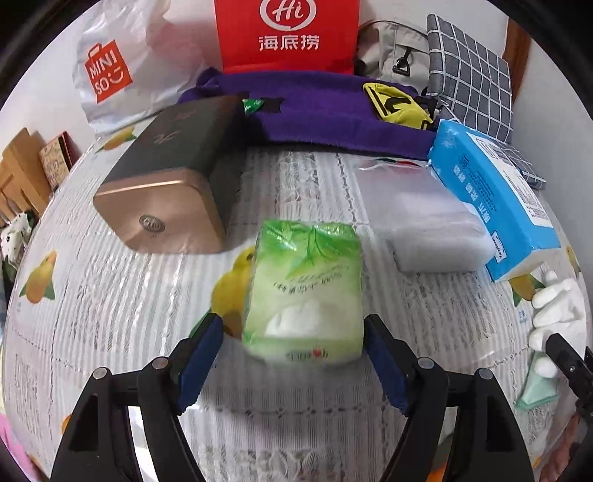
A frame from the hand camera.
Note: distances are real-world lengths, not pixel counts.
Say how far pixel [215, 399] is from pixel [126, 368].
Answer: 2.5 inches
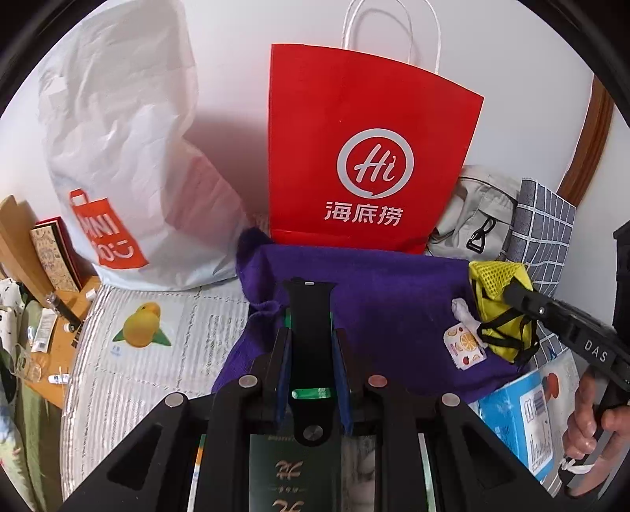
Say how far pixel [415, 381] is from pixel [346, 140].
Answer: 10.7 inches
